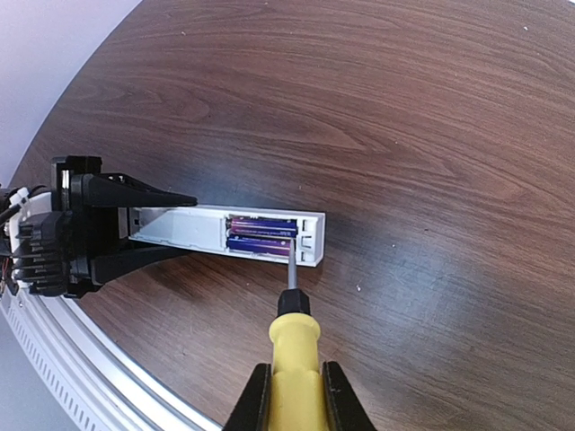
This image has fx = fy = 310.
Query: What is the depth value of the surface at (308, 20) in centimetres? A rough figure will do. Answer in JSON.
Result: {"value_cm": 35}
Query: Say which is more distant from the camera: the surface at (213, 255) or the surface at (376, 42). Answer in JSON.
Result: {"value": "surface at (376, 42)"}
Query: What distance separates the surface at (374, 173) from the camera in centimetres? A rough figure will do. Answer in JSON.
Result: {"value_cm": 25}
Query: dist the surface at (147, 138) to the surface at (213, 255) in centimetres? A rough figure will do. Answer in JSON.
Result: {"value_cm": 18}
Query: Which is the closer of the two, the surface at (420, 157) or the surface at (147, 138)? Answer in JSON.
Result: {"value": "surface at (420, 157)"}
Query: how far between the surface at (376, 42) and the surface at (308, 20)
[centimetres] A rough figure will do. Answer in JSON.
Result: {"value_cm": 11}
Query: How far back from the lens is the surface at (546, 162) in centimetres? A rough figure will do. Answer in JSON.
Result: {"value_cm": 21}
